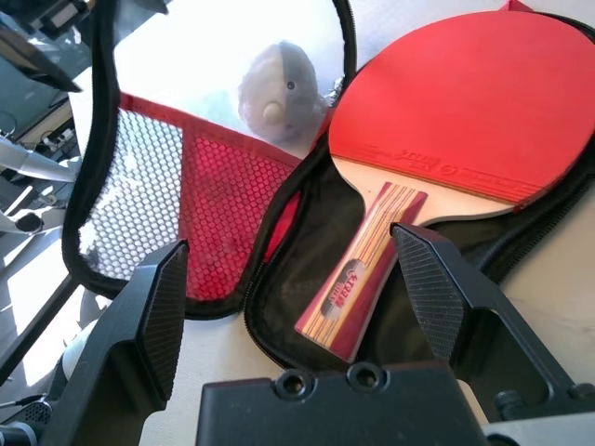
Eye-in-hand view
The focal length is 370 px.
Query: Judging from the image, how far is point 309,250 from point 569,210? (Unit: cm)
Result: 14.8
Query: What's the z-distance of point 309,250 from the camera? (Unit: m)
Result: 0.253
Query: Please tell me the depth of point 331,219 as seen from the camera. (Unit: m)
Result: 0.257
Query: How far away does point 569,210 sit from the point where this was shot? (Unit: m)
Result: 0.184
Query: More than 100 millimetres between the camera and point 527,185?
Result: Yes.
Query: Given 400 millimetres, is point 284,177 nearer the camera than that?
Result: Yes.
